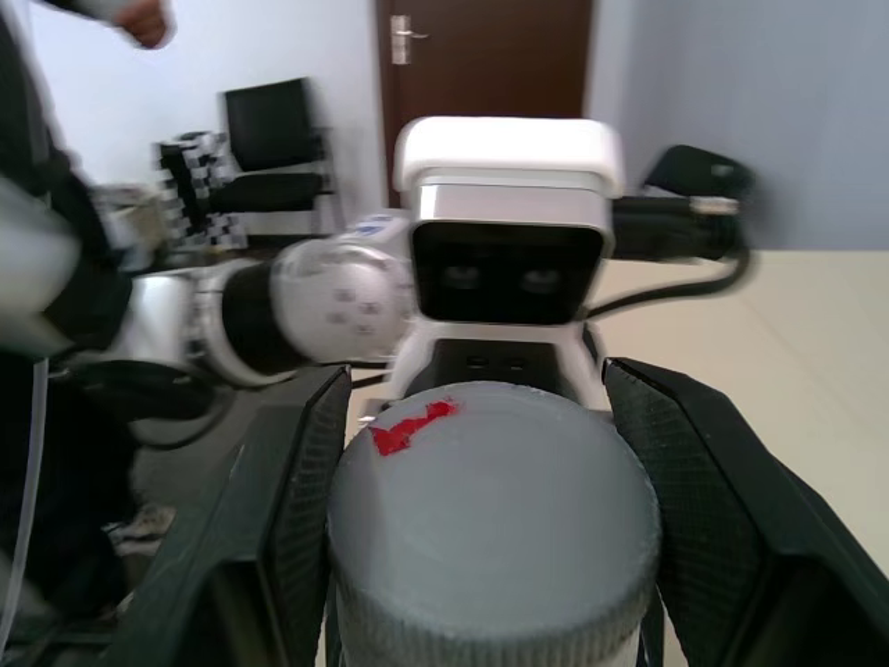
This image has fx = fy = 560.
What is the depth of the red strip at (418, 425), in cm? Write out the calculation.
Real span ≈ 1.4 cm
Endpoints: (376, 442), (457, 411)
Span in pixels = √((457 - 376)² + (442 - 411)²) = 87 px
Depth = focal length · real span / span in pixels = 560 · 1.4 / 87 = 9.0 cm
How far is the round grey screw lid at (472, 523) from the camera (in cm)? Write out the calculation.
Real span ≈ 4.5 cm
Endpoints: (329, 523), (659, 525)
Span in pixels = √((659 - 329)² + (525 - 523)²) = 330 px
Depth = focal length · real span / span in pixels = 560 · 4.5 / 330 = 7.6 cm
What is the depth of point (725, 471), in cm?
6.3
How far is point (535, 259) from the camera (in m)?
0.128
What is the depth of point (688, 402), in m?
0.075
